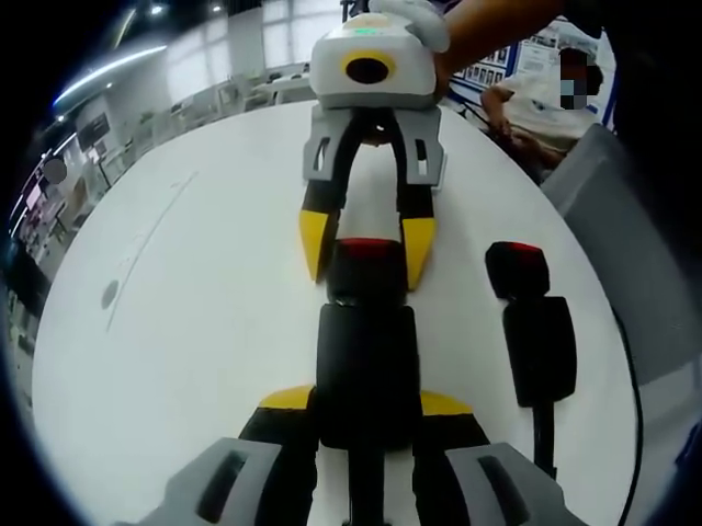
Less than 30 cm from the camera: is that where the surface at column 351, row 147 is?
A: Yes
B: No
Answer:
A
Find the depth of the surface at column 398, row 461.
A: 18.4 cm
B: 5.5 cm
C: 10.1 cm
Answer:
C
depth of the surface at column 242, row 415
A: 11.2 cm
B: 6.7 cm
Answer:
A
